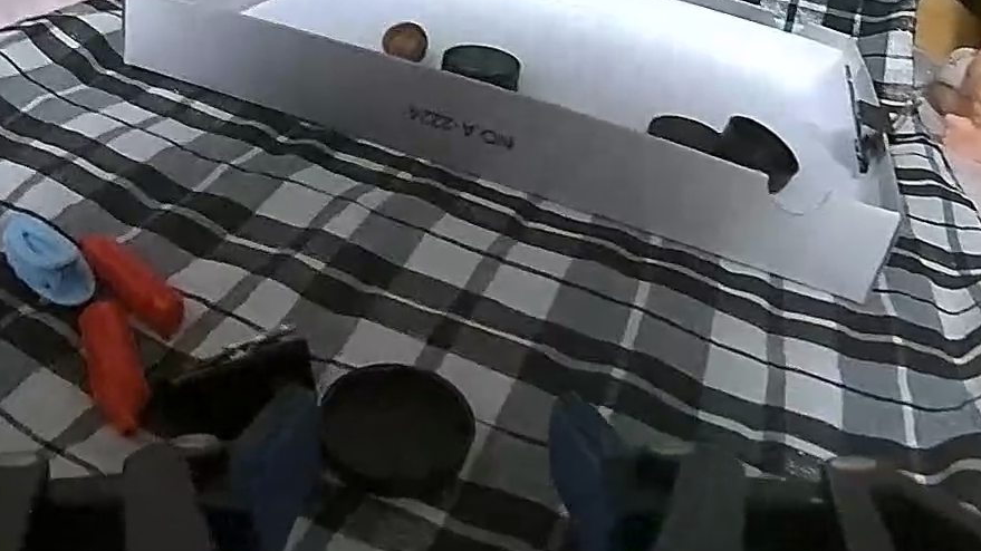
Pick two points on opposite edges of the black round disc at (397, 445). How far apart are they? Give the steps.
Real span ~ 2.8 cm
Edge pixels: (397, 365), (397, 494)
Apparent span = 494 - 365 = 129 px
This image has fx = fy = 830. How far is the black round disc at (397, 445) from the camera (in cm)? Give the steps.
Distance from the camera = focal length * real span / apparent span = 830 * 2.8 / 129 = 18.0 cm
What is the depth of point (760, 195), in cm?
25.0
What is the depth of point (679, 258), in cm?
26.2
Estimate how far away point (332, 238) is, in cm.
24.3
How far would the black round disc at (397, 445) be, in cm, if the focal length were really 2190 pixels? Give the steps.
Distance from the camera = focal length * real span / apparent span = 2190 * 2.8 / 129 = 47.5 cm
